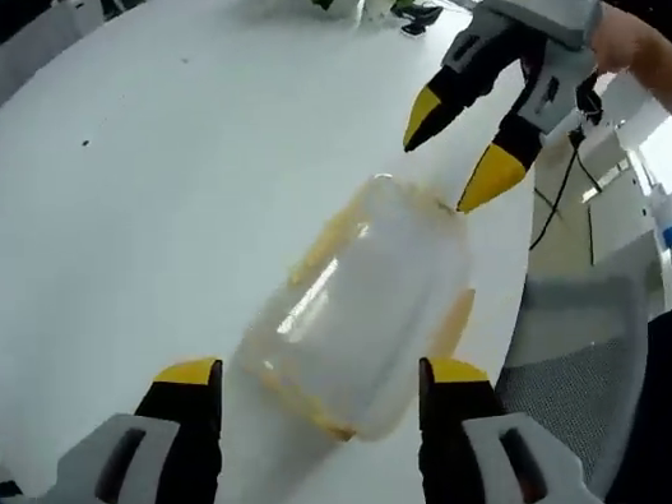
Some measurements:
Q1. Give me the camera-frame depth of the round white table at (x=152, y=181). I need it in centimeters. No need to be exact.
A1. It's about 24 centimeters away.

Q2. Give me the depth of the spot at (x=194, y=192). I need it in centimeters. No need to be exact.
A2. It's about 24 centimeters away.

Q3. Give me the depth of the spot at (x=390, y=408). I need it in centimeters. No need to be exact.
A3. It's about 20 centimeters away.

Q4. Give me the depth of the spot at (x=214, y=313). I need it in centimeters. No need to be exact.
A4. It's about 21 centimeters away.

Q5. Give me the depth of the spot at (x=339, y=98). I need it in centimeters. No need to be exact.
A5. It's about 33 centimeters away.

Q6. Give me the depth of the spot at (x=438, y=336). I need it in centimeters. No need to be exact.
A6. It's about 24 centimeters away.

